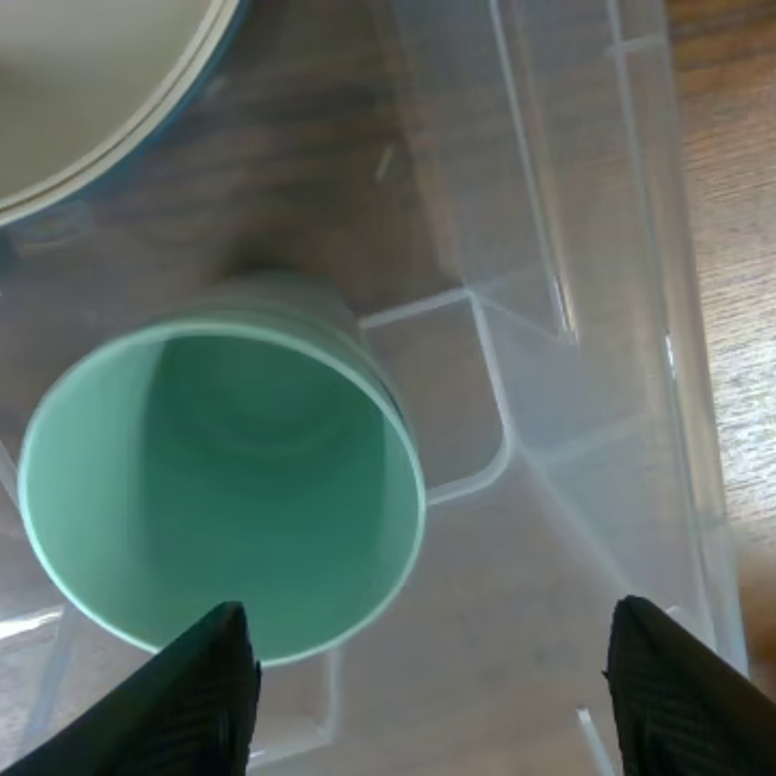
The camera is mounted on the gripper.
the cup at pixel (x=244, y=369) from gripper fingertips: 16 cm
